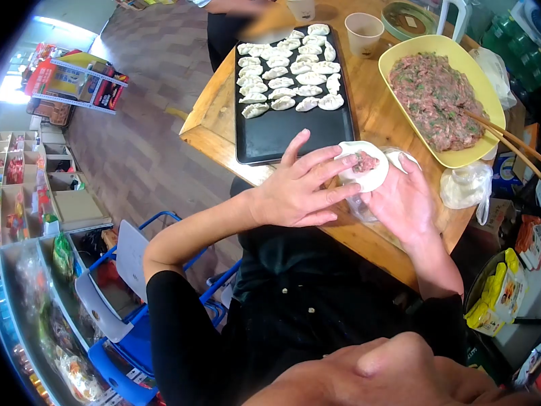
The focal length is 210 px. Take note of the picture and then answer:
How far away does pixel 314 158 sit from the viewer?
233mm

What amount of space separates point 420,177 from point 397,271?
0.716 ft

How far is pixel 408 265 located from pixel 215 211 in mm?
368

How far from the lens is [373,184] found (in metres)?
0.262

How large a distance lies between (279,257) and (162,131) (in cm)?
126.5

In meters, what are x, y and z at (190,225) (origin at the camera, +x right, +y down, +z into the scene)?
(-0.128, 0.035, 0.312)

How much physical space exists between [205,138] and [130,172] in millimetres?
1386

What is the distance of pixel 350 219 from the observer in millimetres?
358

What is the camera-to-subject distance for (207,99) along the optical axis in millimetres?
434

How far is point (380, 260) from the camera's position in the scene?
346 millimetres

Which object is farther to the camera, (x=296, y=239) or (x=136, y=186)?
(x=136, y=186)

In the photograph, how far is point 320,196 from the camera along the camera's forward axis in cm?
25.3

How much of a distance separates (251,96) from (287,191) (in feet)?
0.792

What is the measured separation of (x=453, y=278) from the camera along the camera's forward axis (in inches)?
9.70

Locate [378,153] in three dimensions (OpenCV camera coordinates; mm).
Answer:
(152, -71, 261)

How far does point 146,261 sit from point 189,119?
33.5cm

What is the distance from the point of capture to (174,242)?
30.9 cm

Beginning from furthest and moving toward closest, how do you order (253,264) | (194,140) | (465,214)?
(253,264) > (194,140) > (465,214)

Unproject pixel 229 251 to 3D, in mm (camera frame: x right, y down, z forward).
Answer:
(-234, 271, 1145)

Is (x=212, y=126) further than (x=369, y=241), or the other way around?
(x=212, y=126)

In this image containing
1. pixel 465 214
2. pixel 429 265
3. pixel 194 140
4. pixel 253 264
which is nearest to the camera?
pixel 429 265

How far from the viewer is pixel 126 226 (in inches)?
34.35

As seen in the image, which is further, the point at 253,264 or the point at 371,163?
the point at 253,264
